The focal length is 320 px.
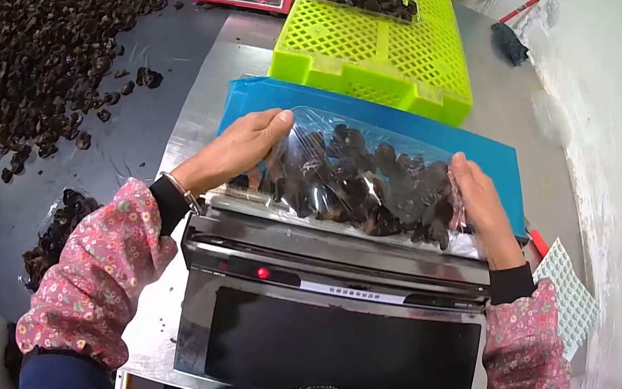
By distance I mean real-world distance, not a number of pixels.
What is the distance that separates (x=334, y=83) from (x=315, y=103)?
73mm

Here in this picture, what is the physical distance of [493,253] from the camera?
320 mm

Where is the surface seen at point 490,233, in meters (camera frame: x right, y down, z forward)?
(0.203, 0.043, 0.319)

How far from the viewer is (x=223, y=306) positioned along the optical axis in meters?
0.377

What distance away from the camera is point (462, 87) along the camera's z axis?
52.5cm

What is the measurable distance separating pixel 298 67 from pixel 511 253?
430mm

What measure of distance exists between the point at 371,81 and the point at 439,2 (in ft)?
1.234

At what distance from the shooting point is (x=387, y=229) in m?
0.361

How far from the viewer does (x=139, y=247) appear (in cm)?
26.3

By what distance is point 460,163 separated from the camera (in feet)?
1.174

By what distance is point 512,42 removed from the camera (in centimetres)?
87.5

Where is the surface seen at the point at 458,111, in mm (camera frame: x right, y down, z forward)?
(266, -154, 525)

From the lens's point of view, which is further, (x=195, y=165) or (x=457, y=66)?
(x=457, y=66)

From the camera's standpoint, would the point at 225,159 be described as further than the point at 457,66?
No

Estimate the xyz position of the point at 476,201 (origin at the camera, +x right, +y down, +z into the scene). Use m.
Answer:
(0.189, 0.007, 0.330)

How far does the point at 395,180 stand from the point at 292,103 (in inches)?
7.71

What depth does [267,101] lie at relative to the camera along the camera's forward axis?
0.455m

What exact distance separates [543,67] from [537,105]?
25.6 centimetres

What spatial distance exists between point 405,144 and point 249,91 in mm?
239

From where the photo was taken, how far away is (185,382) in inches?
16.62
